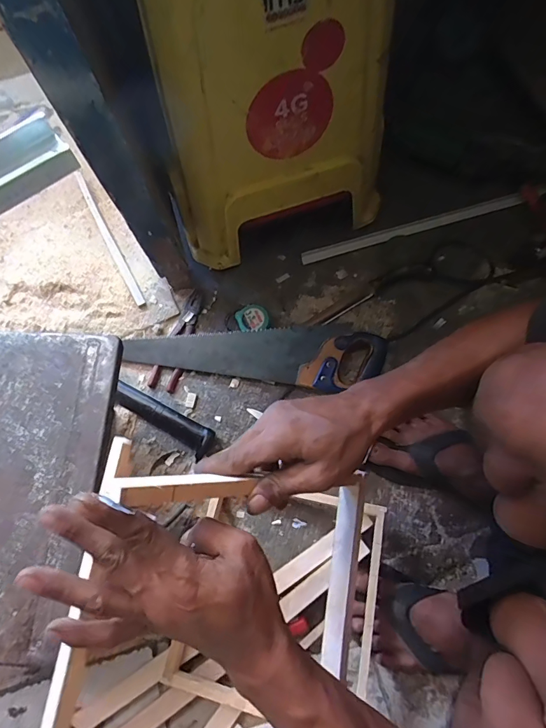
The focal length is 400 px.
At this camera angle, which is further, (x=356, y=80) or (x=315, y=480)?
(x=356, y=80)

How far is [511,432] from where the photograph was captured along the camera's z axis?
0.864 ft

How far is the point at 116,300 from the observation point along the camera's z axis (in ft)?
2.387

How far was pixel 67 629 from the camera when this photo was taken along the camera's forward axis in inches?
10.64

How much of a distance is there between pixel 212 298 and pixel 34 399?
364 mm

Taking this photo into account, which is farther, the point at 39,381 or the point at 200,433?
the point at 200,433

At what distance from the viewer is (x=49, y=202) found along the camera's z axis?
2.640 feet

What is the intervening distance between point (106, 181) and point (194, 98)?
0.141 m

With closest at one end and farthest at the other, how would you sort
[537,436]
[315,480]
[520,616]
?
[537,436], [315,480], [520,616]

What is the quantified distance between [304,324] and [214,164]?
0.303 metres

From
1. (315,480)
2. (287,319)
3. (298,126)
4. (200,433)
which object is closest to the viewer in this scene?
(315,480)

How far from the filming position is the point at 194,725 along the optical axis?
552 mm

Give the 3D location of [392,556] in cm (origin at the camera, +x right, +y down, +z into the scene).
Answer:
(18.2, 29.2, 61.2)

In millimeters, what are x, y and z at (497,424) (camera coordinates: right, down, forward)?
(153, 41, 274)

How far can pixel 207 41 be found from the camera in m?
0.418

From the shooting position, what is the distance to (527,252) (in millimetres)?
754

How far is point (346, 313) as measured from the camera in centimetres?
72.1

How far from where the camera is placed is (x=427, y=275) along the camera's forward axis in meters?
0.725

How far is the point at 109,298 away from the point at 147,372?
15.8 centimetres

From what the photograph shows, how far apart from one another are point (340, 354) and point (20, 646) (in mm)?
535

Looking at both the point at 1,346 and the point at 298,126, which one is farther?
the point at 298,126

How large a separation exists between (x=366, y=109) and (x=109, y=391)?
19.57 inches

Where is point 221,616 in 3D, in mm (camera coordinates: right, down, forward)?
(-34, 166, 265)
